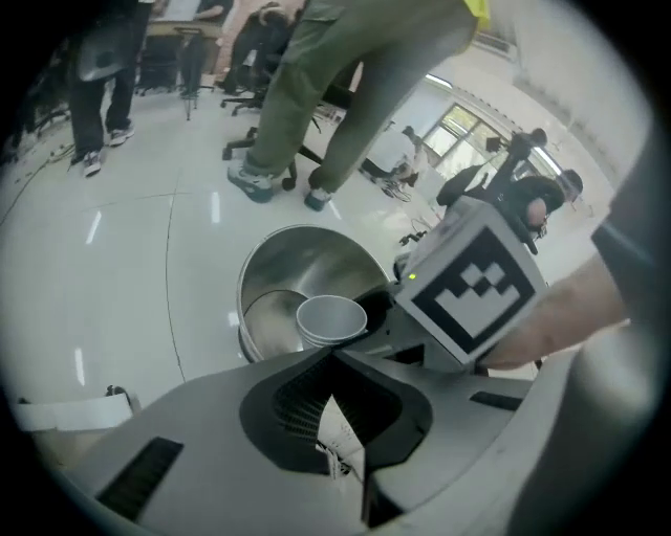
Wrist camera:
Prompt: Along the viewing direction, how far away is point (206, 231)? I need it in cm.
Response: 43.5 cm

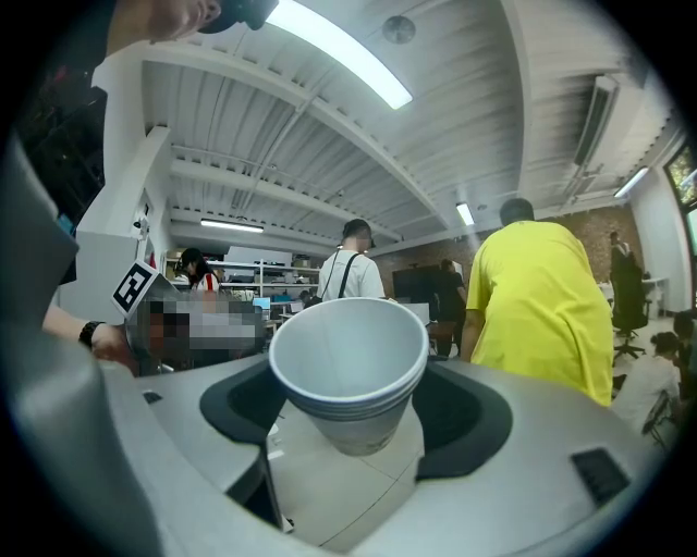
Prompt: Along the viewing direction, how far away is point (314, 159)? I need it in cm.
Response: 190.6 cm

